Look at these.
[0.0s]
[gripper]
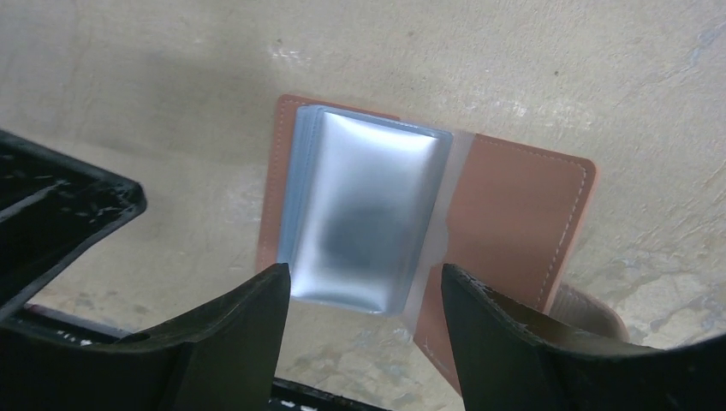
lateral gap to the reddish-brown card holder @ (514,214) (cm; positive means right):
+5.5
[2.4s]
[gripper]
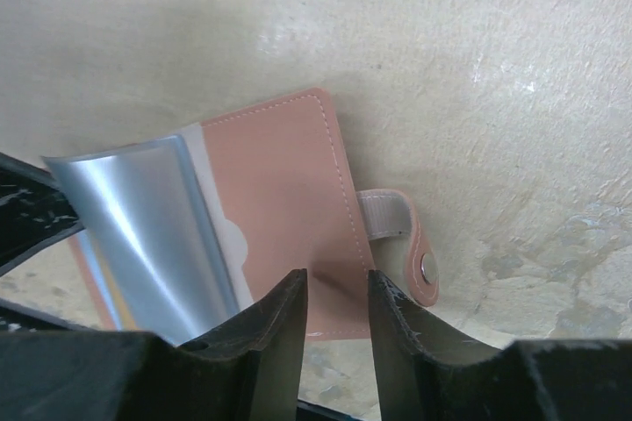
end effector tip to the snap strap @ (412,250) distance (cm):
3.2
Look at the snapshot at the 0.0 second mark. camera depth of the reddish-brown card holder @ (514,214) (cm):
13.6
